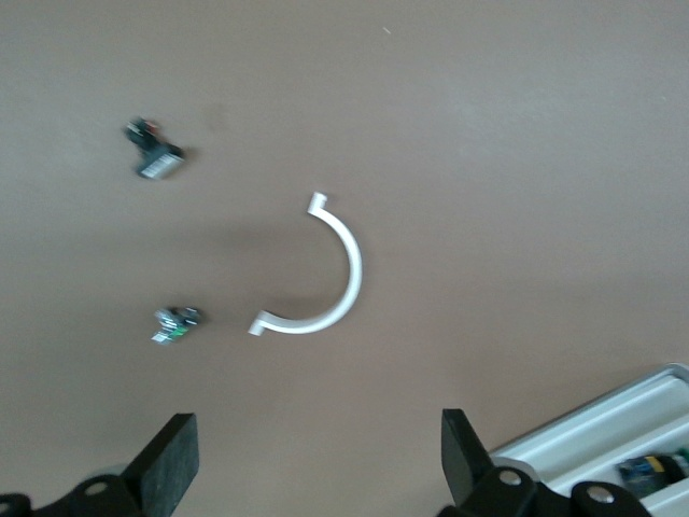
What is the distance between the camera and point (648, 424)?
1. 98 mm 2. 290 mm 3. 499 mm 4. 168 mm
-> 3. 499 mm
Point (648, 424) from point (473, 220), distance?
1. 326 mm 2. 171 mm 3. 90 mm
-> 1. 326 mm
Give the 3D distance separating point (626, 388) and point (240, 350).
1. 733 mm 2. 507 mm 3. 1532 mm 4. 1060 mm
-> 2. 507 mm
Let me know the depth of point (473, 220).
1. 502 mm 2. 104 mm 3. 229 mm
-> 1. 502 mm
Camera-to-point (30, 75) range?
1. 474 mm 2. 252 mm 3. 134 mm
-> 1. 474 mm
